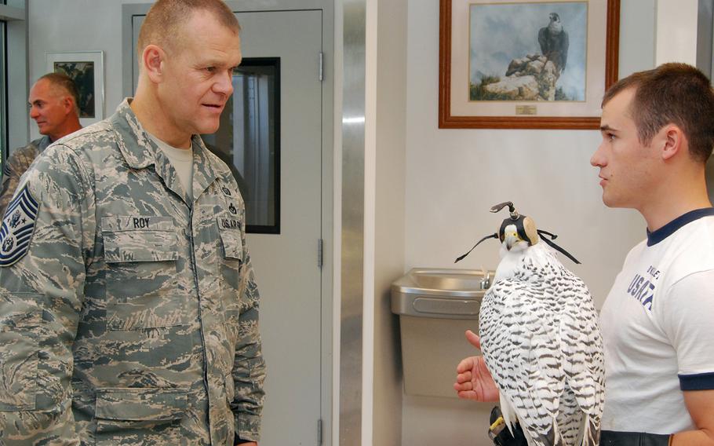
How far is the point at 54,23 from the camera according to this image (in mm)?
3184

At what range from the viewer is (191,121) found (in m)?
1.39

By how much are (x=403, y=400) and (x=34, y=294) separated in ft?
6.87

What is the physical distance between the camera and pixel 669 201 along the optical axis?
4.33 ft

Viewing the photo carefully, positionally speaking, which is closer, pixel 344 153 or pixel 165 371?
pixel 165 371

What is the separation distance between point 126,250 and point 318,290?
1.76 meters

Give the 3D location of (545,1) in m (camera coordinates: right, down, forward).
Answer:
(0.78, -0.91, 2.76)

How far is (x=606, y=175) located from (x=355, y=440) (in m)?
1.46

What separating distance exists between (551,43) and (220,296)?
196cm

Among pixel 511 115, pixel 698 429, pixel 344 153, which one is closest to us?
pixel 698 429

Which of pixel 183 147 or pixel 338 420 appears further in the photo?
pixel 338 420

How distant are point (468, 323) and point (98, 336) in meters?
1.54

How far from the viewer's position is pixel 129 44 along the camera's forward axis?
3098 millimetres

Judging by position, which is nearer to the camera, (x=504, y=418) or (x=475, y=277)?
(x=504, y=418)

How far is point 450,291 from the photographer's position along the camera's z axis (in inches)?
95.3

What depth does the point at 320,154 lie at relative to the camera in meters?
2.96

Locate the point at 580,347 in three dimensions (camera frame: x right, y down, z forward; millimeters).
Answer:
(366, 204, 1099)

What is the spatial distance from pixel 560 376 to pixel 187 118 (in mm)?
878

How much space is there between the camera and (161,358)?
131 cm

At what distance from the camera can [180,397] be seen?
1318 mm

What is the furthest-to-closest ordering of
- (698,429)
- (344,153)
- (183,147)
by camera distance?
(344,153)
(183,147)
(698,429)

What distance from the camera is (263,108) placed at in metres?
3.01

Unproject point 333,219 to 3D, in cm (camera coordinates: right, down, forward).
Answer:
(-11, -2, 298)
